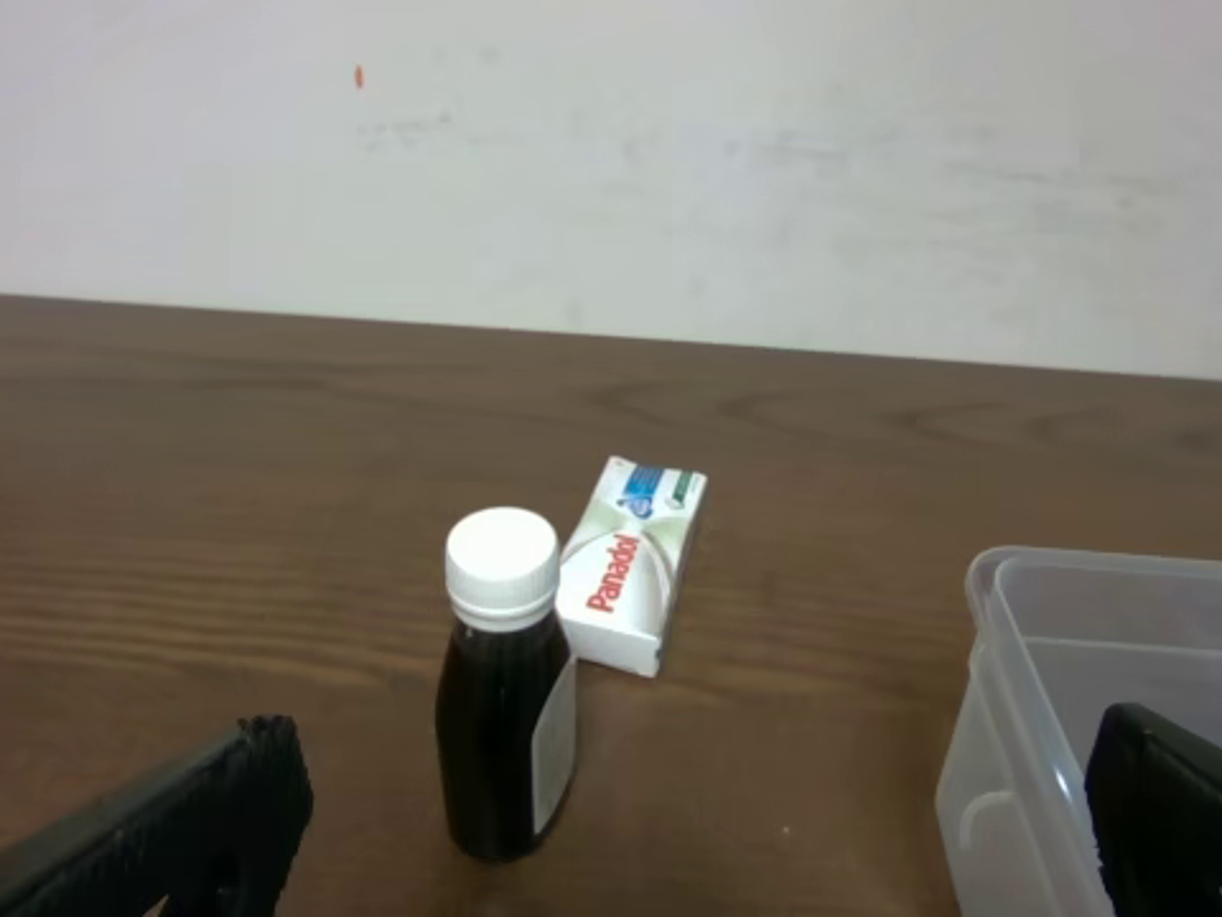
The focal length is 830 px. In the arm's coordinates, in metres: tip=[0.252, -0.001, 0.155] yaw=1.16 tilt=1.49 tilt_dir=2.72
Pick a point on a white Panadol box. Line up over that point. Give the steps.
White Panadol box: pixel (632, 566)
Spot straight below the gripper: below the image
Error right in the image: about -0.005 m
Error up in the image: about 0.209 m
Image right, in the arm's axes = (cos(yaw), sin(yaw)) = (cos(1.16), sin(1.16)) = (0.399, 0.917)
Image up, in the arm's axes = (-sin(yaw), cos(yaw)) = (-0.917, 0.399)
Move = error right * image right + error up * image up = -0.005 * (0.399, 0.917) + 0.209 * (-0.917, 0.399) = (-0.194, 0.079) m
New position = tip + move = (0.252, -0.001) + (-0.194, 0.079) = (0.058, 0.078) m
Length of the move = sqrt((-0.194)^2 + 0.079^2) = 0.209 m
Already lined up (within 0.02 m)? 0.209 >= 0.02, so no
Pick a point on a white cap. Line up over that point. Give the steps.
White cap: pixel (502, 564)
Spot straight below the gripper: below the image
Error right in the image: about -0.039 m
Error up in the image: about 0.104 m
Image right, in the arm's axes = (cos(yaw), sin(yaw)) = (cos(1.16), sin(1.16)) = (0.399, 0.917)
Image up, in the arm's axes = (-sin(yaw), cos(yaw)) = (-0.917, 0.399)
Move = error right * image right + error up * image up = -0.039 * (0.399, 0.917) + 0.104 * (-0.917, 0.399) = (-0.111, 0.006) m
New position = tip + move = (0.252, -0.001) + (-0.111, 0.006) = (0.141, 0.005) m
Length of the move = sqrt((-0.111)^2 + 0.006^2) = 0.111 m
Already lined up (within 0.02 m)? 0.111 >= 0.02, so no
